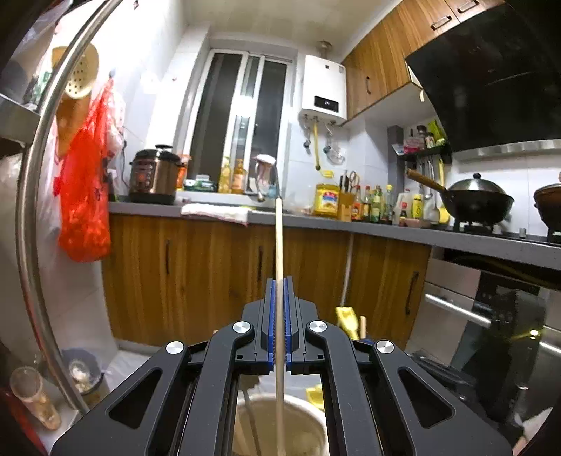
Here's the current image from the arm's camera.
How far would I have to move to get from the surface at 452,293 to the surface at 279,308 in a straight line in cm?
Approx. 59.4cm.
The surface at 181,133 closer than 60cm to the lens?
No.
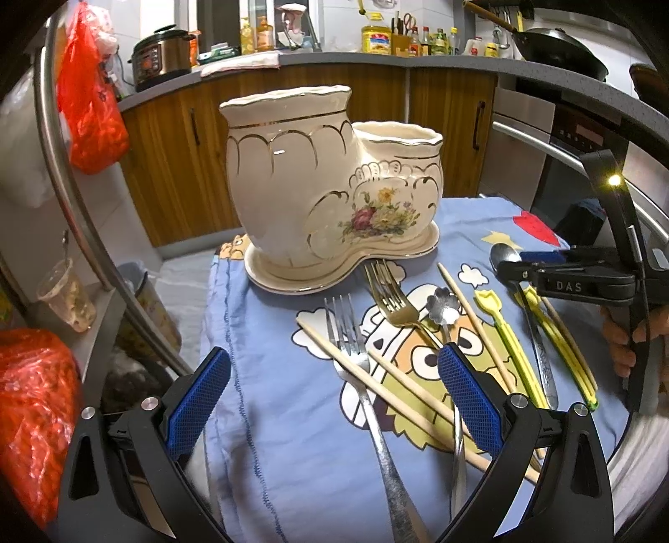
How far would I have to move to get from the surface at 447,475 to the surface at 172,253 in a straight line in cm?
Approx. 129.3cm.
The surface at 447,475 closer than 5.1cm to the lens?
No.
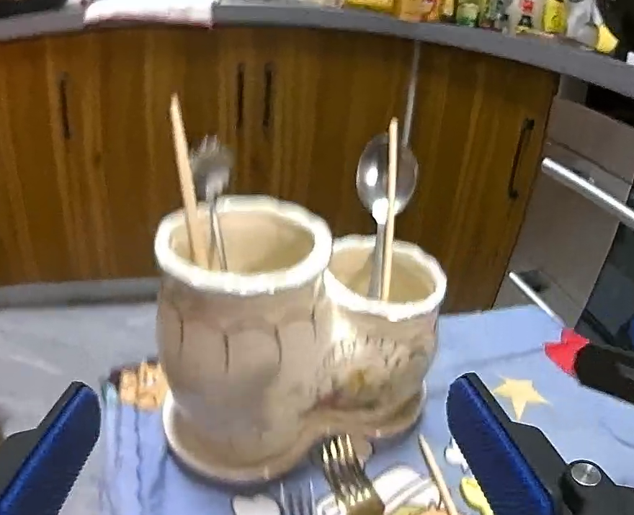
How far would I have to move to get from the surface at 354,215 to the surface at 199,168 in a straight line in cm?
Approx. 100.1cm.
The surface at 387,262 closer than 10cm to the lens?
No.
